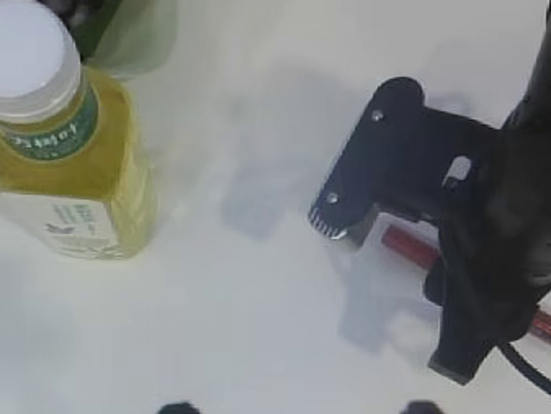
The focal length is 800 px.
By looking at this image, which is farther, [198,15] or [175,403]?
[198,15]

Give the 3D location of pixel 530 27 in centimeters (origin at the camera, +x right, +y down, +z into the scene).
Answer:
(16.5, -11.6, 52.7)

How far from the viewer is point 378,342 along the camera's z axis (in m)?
0.464

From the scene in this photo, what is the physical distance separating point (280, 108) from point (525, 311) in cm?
20.7

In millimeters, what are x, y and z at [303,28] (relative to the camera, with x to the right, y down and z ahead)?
(18, -113, 518)

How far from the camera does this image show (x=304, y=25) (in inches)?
20.40

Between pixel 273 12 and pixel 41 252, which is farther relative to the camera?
pixel 273 12

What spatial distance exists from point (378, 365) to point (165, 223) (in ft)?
0.492

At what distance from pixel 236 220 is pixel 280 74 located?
3.88 inches

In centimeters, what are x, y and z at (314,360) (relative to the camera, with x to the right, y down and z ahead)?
(2.3, 8.9, 45.9)

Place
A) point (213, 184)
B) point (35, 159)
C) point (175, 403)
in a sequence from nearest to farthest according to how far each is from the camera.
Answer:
point (35, 159), point (175, 403), point (213, 184)

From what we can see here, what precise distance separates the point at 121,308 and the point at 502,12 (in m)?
0.307

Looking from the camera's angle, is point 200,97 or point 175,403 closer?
point 175,403

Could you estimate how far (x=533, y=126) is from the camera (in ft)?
0.877

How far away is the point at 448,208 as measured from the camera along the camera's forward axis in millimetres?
347

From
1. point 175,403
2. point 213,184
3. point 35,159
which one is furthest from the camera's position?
point 213,184

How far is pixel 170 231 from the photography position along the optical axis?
1.560 ft

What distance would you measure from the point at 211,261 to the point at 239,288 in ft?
0.077

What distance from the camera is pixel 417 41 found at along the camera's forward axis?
0.520 m

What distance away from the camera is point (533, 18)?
0.529m

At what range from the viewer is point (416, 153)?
0.360 metres

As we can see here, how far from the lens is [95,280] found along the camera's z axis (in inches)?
18.30

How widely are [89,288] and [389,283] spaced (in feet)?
0.577
